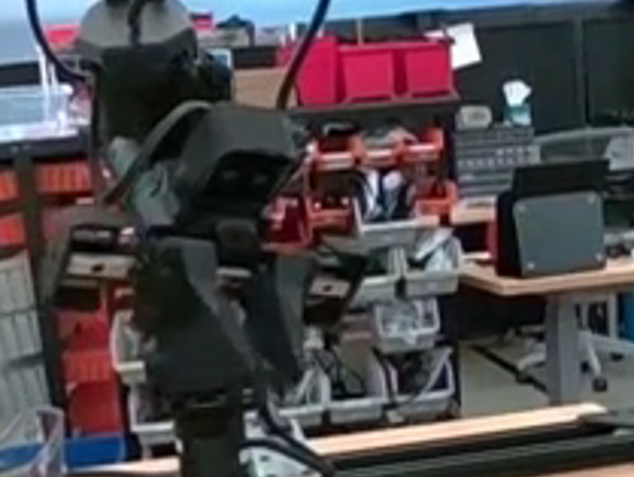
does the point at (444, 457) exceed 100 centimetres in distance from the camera no
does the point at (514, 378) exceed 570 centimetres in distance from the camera no
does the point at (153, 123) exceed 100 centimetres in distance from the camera no
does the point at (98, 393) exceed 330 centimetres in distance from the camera no
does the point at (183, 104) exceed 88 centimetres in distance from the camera no
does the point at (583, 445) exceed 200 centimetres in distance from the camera no
